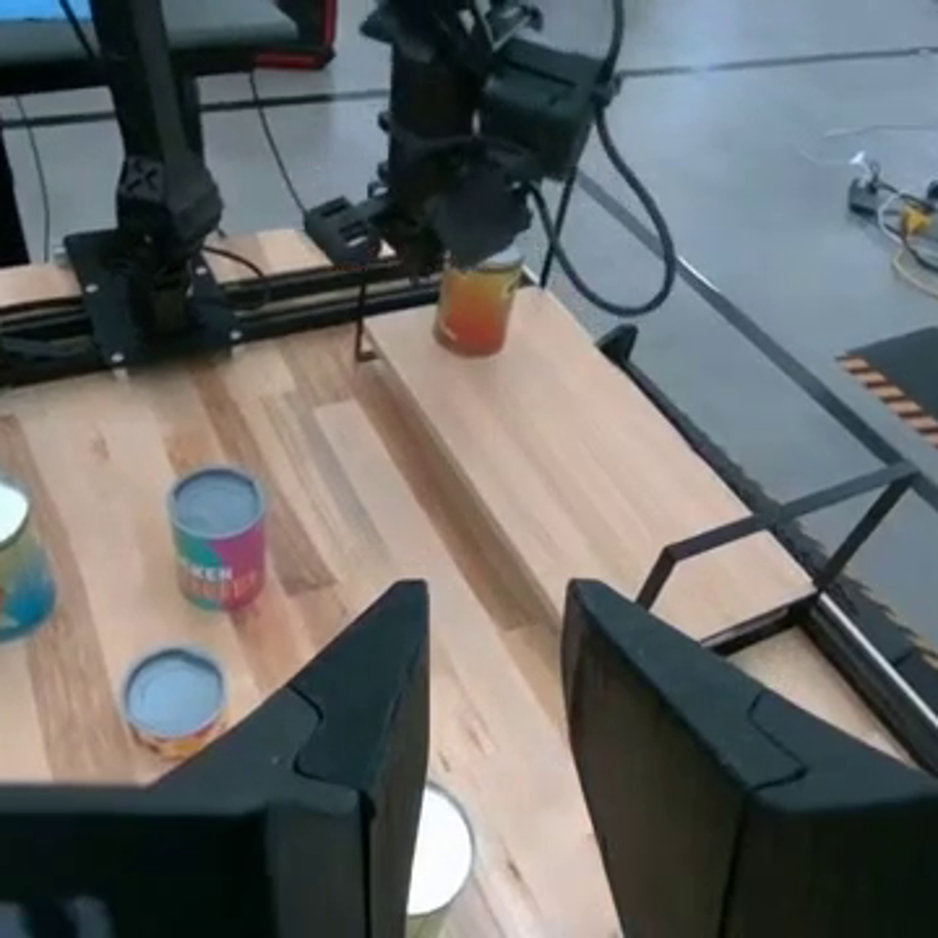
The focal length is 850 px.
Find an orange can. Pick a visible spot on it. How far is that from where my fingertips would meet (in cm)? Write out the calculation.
Where the fingertips would meet: pixel (507, 613), depth ≈ 10.9 cm
Orange can: pixel (475, 290), depth ≈ 72.8 cm
Ahead = object depth - fingertip depth = 72.8 - 10.9 = 61.9 cm
Right of the fingertips ≈ 3.2 cm
Down from the fingertips ≈ -17.3 cm
Distance = √(ahead² + right² + down²) = √(61.9² + 3.2² + (-17.3)²) = 64.4 cm
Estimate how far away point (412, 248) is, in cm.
63.0
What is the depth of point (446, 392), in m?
0.734
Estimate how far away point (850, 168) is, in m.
3.358
